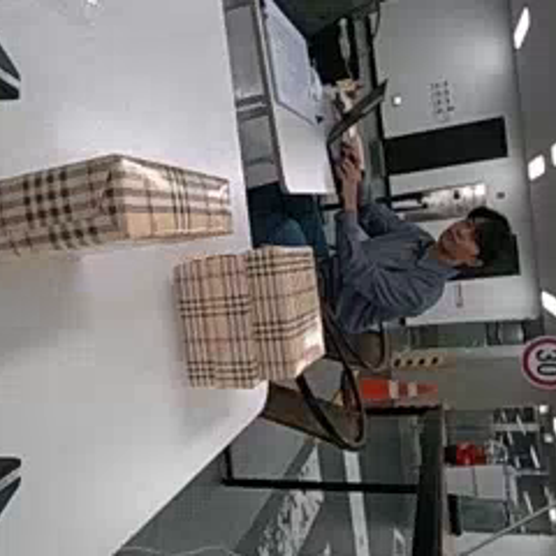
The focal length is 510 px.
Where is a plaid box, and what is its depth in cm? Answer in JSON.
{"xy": [110, 200], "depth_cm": 17.7}
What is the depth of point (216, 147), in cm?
52.6
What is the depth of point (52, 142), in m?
0.298
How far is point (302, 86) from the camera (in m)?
1.332
